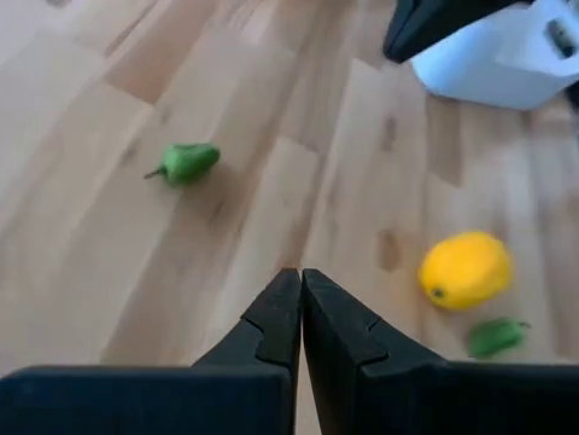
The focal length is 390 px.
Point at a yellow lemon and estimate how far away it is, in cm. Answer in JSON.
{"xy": [465, 273], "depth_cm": 24.9}
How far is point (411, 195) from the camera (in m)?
0.323
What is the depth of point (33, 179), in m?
0.216
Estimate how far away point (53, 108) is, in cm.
24.0
